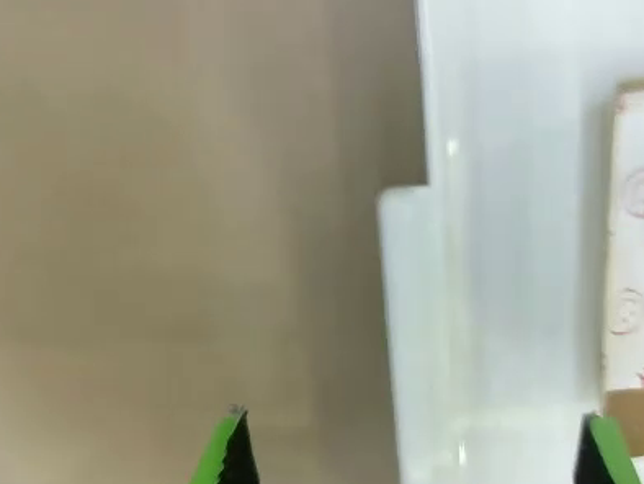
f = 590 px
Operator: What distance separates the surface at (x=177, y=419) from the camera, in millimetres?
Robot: I'd estimate 243 mm.
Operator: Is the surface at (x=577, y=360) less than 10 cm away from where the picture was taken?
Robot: no
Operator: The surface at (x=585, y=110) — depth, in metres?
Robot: About 0.186 m.
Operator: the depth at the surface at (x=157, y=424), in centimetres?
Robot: About 24.5 cm from the camera.
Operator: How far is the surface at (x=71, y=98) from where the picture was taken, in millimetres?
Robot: Looks like 206 mm.
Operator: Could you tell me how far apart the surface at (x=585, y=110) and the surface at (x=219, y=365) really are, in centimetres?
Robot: They're about 16.8 cm apart.
